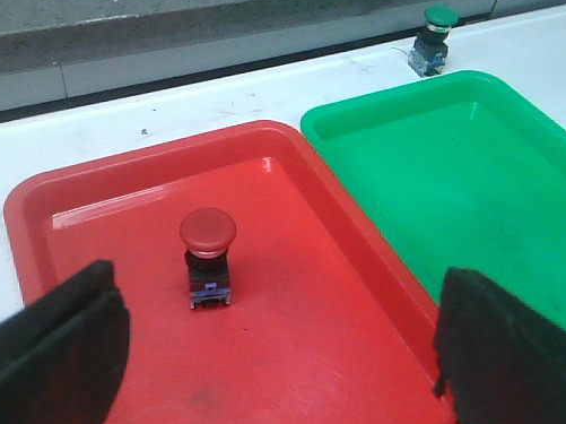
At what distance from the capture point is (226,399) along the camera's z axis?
379 mm

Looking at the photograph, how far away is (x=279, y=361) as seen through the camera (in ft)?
1.316

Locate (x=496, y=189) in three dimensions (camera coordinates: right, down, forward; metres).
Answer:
(0.209, -0.022, 0.542)

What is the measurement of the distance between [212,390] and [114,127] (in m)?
0.295

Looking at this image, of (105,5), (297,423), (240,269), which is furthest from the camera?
(105,5)

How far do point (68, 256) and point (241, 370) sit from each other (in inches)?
6.58

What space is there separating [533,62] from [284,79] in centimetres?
33.8

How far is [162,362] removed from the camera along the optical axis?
393 mm

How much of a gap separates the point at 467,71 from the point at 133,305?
45.3 centimetres

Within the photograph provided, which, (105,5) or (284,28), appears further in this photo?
(284,28)

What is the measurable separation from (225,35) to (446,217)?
0.978 feet

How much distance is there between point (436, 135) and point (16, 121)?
1.410 feet

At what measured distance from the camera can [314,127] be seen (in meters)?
0.545

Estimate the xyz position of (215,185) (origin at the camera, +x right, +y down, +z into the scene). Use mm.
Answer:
(-63, -24, 511)

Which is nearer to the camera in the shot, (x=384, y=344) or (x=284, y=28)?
(x=384, y=344)

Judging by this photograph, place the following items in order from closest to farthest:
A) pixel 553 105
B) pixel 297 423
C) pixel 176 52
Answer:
pixel 297 423, pixel 176 52, pixel 553 105

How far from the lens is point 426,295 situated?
415 millimetres

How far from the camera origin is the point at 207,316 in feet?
1.378

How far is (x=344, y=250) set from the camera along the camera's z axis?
46.7 centimetres

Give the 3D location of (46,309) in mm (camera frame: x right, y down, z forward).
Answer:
(-35, 14, 85)

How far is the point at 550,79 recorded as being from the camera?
69.0cm

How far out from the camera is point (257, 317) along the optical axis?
42.3cm

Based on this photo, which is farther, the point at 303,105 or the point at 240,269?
the point at 303,105
